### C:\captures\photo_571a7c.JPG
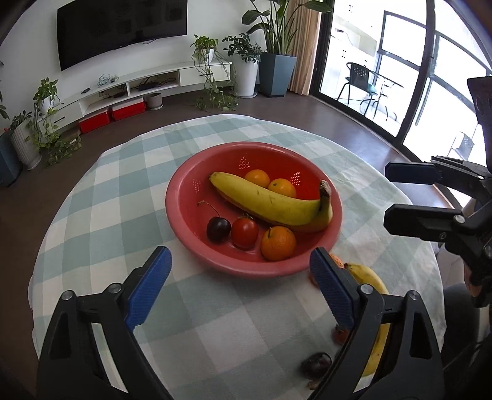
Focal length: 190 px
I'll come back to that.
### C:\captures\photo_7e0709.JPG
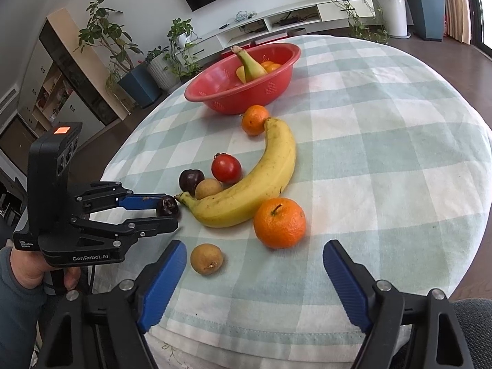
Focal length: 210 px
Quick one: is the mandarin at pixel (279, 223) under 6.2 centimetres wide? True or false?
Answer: true
